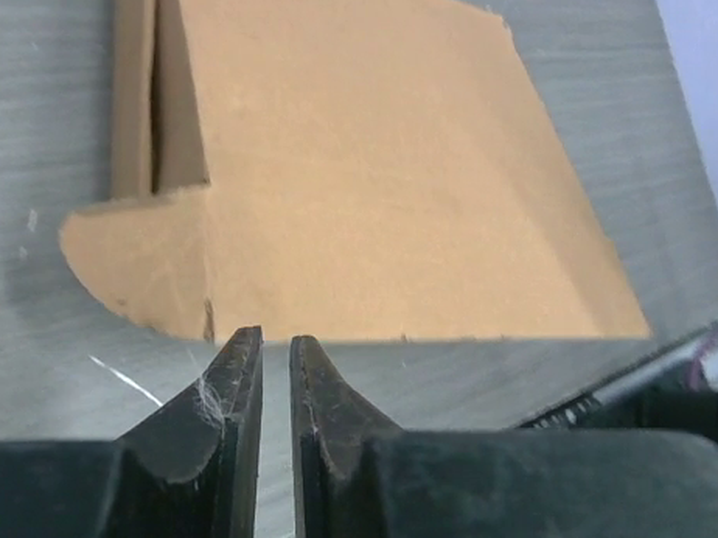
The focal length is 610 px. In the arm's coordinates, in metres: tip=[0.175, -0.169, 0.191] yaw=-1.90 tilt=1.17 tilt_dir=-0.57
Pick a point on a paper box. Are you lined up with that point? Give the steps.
Paper box: at (342, 168)
Going straight down, the gripper lands at: (92, 371)
Offset right in the image: about 0.073 m
Offset up in the image: about 0.084 m
Image right, in the arm's axes = (cos(yaw), sin(yaw)) = (cos(-1.90), sin(-1.90)) = (-0.323, -0.946)
Image up, in the arm's axes = (-sin(yaw), cos(yaw)) = (0.946, -0.323)
Move = offset right * image right + offset up * image up = 0.073 * (-0.323, -0.946) + 0.084 * (0.946, -0.323) = (0.056, -0.096) m
Target = tip + move = (0.175, -0.169) + (0.056, -0.096) = (0.231, -0.265) m
Distance to move = sqrt(0.056^2 + (-0.096)^2) = 0.111 m
Lined up (within 0.02 m)? 0.111 >= 0.02, so no
